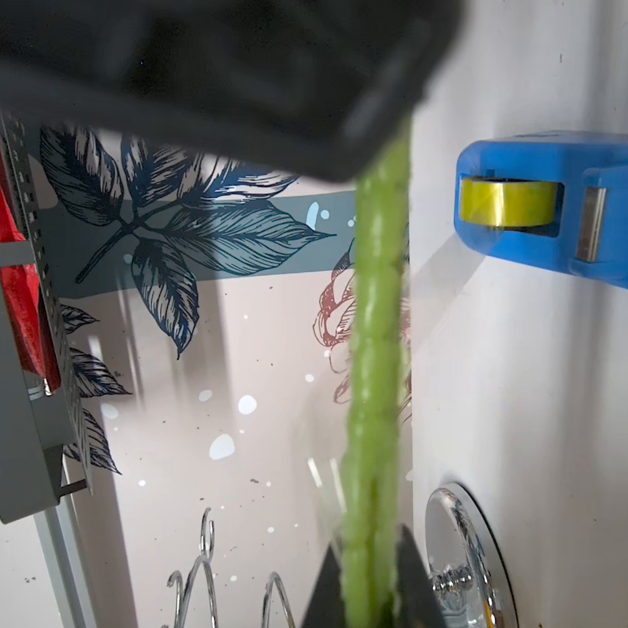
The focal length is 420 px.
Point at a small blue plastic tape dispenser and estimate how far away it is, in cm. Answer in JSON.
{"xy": [560, 173], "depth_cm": 17.9}
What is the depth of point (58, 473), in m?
0.347
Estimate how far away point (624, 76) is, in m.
0.185
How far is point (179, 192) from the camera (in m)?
0.461
